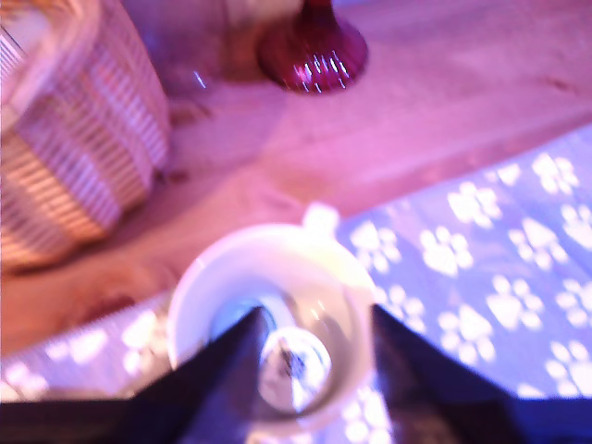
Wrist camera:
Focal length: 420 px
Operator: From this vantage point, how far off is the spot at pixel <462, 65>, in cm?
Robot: Depth: 34.7cm.
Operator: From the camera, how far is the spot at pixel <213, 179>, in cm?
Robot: Approximately 28.5cm.
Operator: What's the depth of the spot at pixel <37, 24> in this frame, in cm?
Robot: That's 25.2cm.
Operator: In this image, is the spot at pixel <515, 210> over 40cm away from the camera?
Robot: No
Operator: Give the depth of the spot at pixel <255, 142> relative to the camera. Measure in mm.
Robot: Depth: 301mm.
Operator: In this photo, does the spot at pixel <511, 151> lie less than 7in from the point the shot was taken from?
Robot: No
